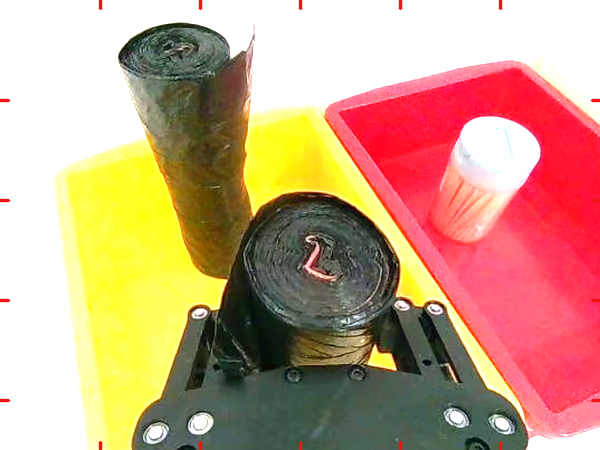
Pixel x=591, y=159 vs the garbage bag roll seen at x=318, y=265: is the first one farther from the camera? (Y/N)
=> Y
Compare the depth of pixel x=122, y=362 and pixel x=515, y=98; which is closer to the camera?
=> Pixel x=122, y=362, by the look of it.
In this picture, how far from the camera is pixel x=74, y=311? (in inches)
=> 8.8 in.
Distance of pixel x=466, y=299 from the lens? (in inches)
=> It's roughly 9.3 in from the lens.
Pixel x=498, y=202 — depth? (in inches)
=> 12.0 in from the camera.
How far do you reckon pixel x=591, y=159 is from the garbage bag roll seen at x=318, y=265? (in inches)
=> They're about 11.8 in apart.
